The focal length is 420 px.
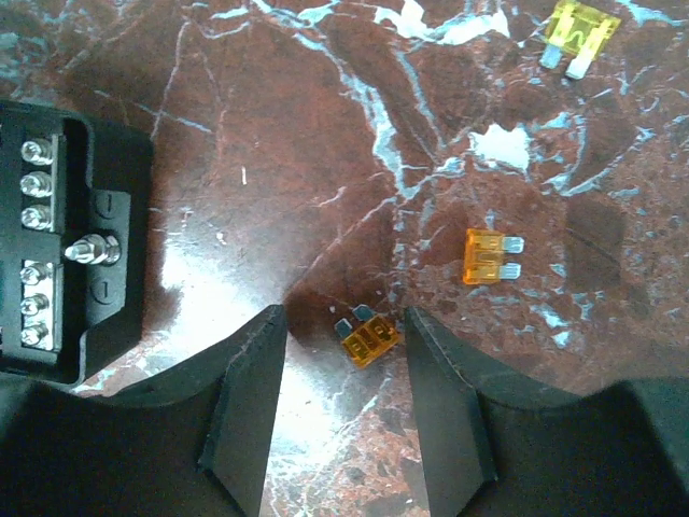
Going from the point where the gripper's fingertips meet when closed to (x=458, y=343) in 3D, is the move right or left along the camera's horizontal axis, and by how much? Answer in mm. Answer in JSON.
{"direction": "right", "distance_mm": 33}

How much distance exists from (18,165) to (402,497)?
0.579 feet

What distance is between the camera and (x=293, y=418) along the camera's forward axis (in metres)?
0.163

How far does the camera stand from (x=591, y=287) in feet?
0.474

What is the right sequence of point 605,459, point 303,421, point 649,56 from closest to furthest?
point 605,459 → point 649,56 → point 303,421

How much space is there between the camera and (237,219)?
0.494 ft

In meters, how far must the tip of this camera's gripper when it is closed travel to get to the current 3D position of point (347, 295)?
0.009

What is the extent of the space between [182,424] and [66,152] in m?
0.109

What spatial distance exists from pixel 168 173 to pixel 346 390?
0.102m

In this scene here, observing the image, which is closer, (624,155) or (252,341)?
(252,341)

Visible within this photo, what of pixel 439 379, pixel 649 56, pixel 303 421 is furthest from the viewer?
pixel 303 421

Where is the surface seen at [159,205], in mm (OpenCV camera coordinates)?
(-68, -21, 152)

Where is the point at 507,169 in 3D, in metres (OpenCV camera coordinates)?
(0.053, -0.031, 0.140)

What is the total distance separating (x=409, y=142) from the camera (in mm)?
141

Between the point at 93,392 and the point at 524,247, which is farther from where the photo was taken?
the point at 93,392

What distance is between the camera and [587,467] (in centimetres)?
4.2

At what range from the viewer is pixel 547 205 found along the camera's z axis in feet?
0.462

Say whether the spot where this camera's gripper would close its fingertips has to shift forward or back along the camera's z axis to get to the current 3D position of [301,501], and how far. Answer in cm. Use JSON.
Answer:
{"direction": "forward", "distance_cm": 2.0}

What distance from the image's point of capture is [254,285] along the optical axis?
0.155 meters

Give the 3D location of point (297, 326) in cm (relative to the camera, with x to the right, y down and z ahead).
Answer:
(-1.8, 2.4, 15.6)

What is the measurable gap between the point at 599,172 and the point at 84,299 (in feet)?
0.591

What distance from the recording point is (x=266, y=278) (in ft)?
0.504

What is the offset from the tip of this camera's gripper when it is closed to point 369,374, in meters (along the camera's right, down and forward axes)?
(0.014, 0.024, 0.008)

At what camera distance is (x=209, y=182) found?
149mm

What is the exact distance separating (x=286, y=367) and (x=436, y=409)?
0.077 metres

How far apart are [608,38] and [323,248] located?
0.112 meters

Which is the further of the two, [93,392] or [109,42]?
[93,392]
